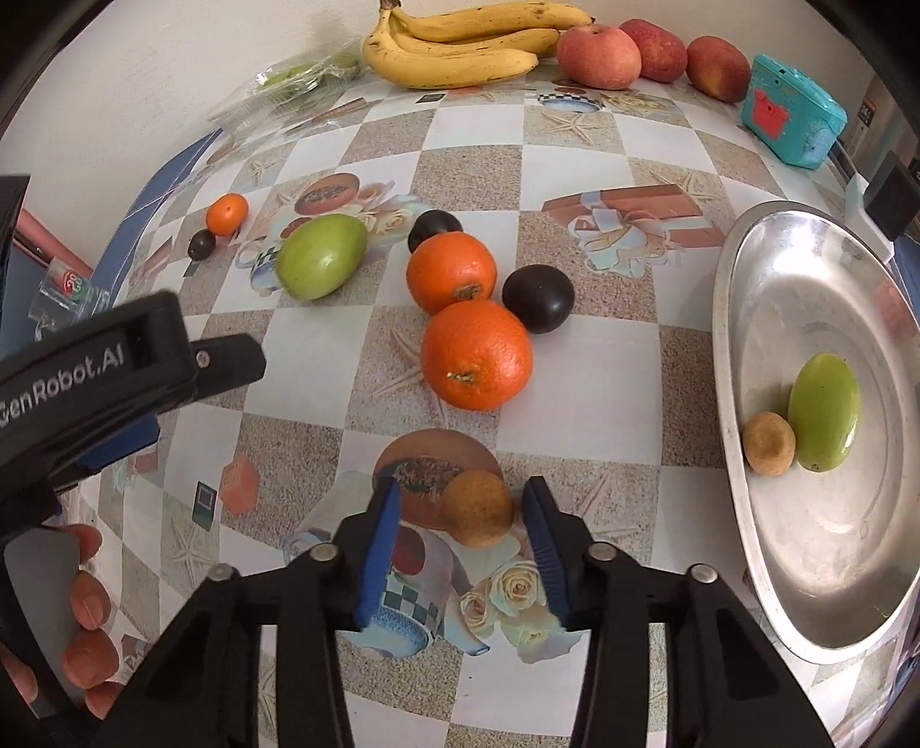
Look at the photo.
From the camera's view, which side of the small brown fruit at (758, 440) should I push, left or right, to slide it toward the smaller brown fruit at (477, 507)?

right

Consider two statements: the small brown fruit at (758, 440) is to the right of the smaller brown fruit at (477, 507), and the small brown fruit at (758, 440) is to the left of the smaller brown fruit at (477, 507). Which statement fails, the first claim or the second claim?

the second claim

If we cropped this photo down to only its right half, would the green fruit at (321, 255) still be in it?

no

